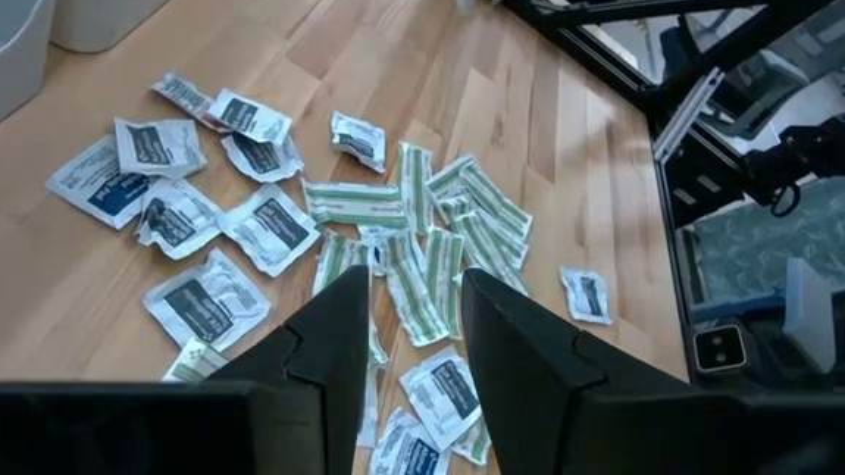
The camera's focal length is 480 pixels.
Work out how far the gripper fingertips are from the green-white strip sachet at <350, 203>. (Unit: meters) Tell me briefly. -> Around 0.253 metres to the green-white strip sachet at <350, 203>.
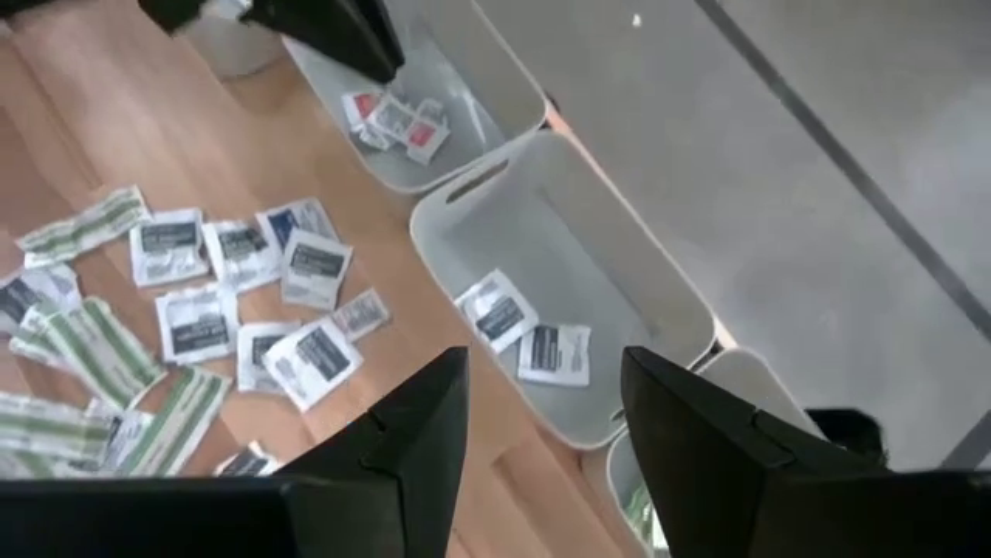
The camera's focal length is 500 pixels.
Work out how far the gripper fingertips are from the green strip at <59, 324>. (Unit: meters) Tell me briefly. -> Around 0.395 metres to the green strip at <59, 324>.
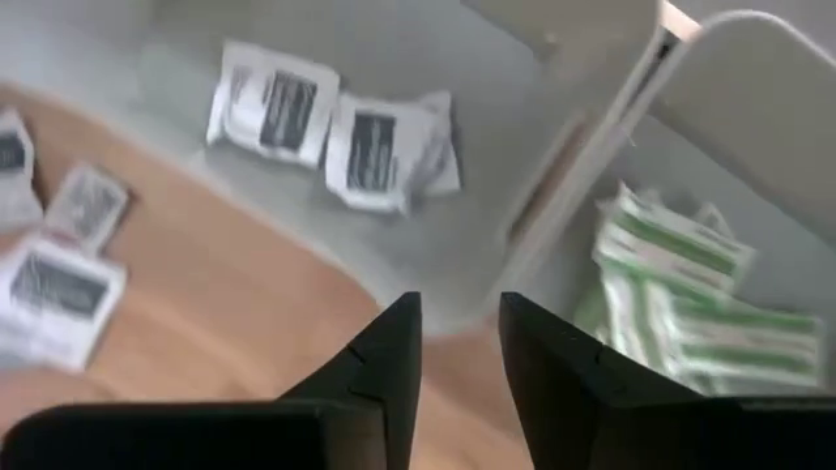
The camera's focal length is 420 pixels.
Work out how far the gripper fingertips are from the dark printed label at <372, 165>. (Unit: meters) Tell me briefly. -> Around 0.112 metres to the dark printed label at <372, 165>.
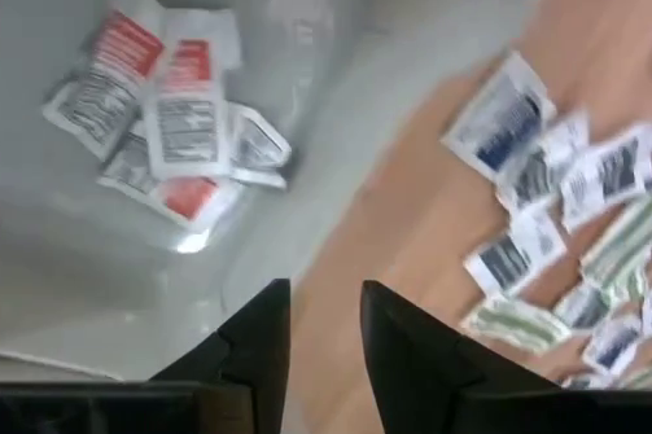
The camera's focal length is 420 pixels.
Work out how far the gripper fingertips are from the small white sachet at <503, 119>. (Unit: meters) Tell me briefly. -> Around 0.150 metres to the small white sachet at <503, 119>.
